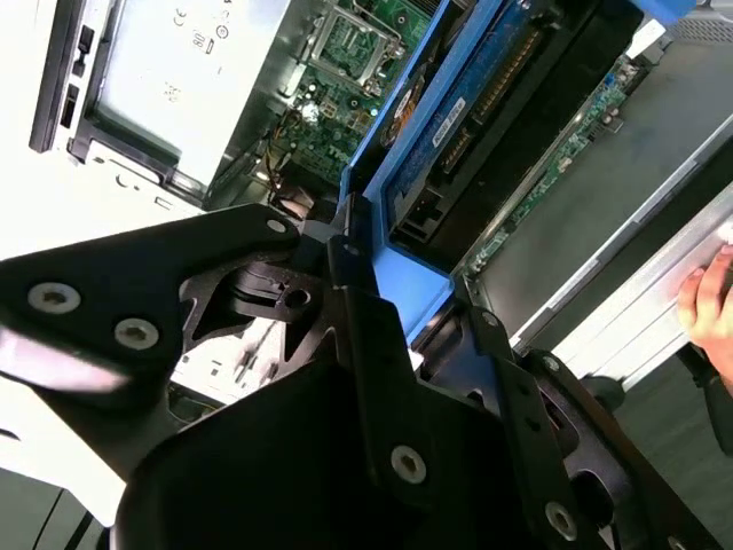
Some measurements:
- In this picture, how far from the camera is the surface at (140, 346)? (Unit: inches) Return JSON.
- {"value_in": 2.6}
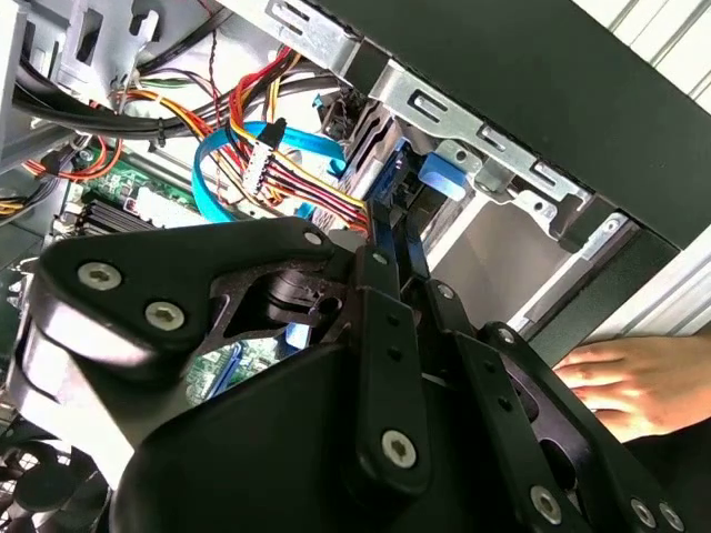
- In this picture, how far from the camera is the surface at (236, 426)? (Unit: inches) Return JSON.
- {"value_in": 2.6}
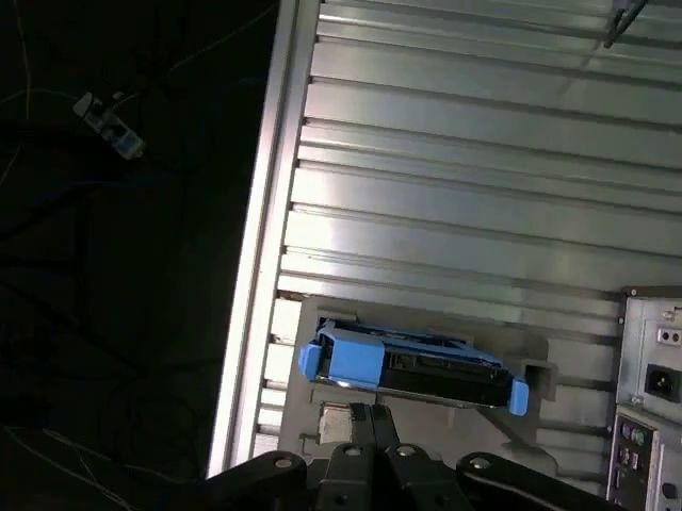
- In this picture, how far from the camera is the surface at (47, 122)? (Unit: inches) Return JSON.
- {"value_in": 47.8}
